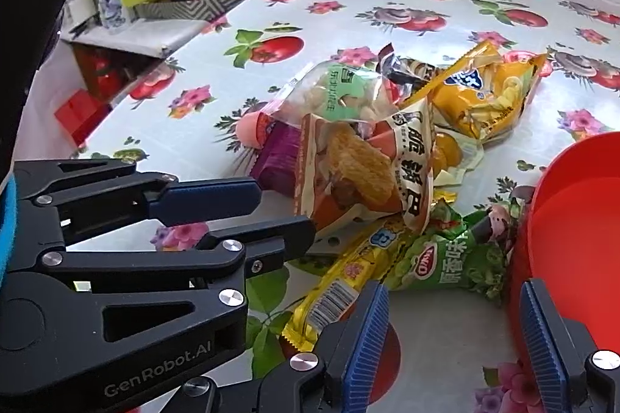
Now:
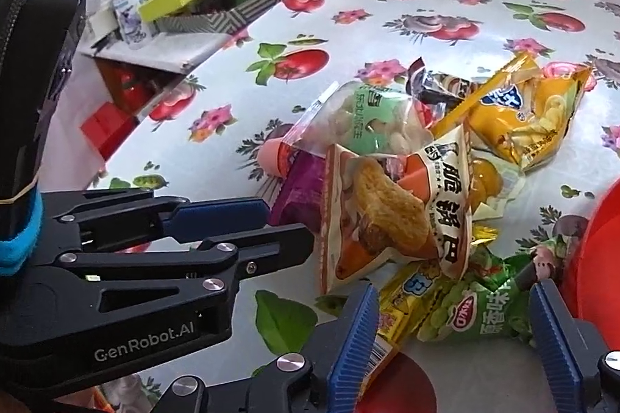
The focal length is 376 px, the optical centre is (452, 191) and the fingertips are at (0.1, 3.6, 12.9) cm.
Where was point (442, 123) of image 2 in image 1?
[408, 100]
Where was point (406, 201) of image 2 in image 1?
[374, 157]
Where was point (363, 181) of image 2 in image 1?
[335, 142]
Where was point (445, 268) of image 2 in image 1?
[408, 221]
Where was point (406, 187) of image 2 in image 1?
[375, 145]
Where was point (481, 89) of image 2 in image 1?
[445, 73]
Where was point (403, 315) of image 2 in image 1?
[370, 265]
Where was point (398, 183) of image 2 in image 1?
[367, 141]
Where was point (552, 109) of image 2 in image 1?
[509, 89]
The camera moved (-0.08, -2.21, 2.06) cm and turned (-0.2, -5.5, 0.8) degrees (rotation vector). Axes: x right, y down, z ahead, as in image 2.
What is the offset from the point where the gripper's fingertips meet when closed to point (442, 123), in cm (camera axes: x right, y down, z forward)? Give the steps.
In image 1: (408, 100)
Lens distortion: small
Without the rotation = (408, 100) rotated by (0.2, 5.5, -0.8) degrees = (443, 100)
Shift in y = 100 - 123 = -23 px
Pixels from centre = 100 - 191 = -91 px
Depth = (focal length * move down - pixels from centre * move ahead) / shift = (376 * (-2.21) - (-91) * 2.06) / (-23) = (-830.96 - (-187.46)) / (-23) = -643.5 / (-23) = 28.0 cm
Right of the camera = (x - centre x) * depth / focal length = (442 - 452) * 28.0 / 376 = -0.7 cm
Down from the camera = (y - centre y) * depth / focal length = (123 - 191) * 28.0 / 376 = -5.1 cm
From the fingertips = (right, down, depth) - fingertips = (-0.7, -5.1, 28.0) - (0.1, 3.6, 12.9) = (-0.8, -8.7, 15.1) cm
Between the fingers? no
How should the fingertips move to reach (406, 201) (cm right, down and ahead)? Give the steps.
In image 1: (374, 157)
Lens distortion: small
Without the rotation = (374, 157) rotated by (0.2, 5.5, -0.8) degrees = (411, 157)
Shift in y = 157 - 201 = -44 px
Pixels from centre = 157 - 191 = -34 px
Depth = (focal length * move down - pixels from centre * move ahead) / shift = (376 * (-2.21) - (-34) * 2.06) / (-44) = (-830.96 - (-70.04)) / (-44) = -760.92 / (-44) = 17.3 cm
Right of the camera = (x - centre x) * depth / focal length = (406 - 452) * 17.3 / 376 = -2.1 cm
Down from the camera = (y - centre y) * depth / focal length = (201 - 191) * 17.3 / 376 = 0.5 cm
From the fingertips = (right, down, depth) - fingertips = (-2.1, 0.5, 17.3) - (0.1, 3.6, 12.9) = (-2.2, -3.1, 4.4) cm
Between the fingers? no
